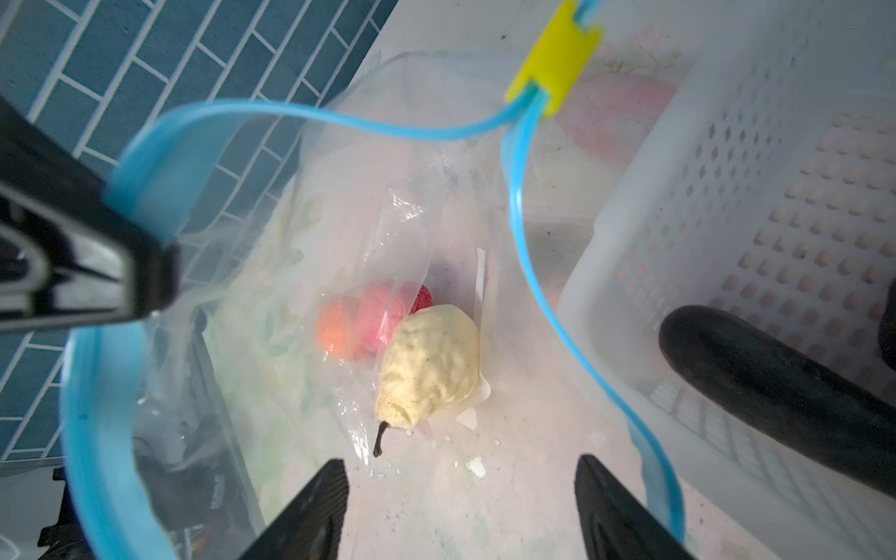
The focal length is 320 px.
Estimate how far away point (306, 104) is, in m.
0.549
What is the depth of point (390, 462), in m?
0.289
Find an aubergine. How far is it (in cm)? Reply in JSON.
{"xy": [770, 386], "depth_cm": 14.8}
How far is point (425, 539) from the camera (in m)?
0.254
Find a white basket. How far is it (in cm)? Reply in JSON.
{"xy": [745, 220], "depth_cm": 20.5}
